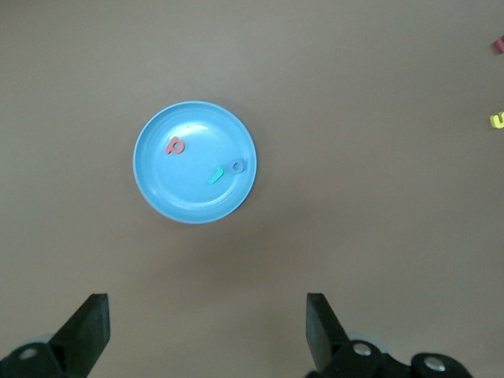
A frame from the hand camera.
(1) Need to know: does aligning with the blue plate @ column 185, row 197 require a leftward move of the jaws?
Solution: Yes
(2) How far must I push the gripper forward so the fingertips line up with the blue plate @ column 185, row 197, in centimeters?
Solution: 39.9
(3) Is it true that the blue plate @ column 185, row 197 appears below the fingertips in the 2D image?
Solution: No
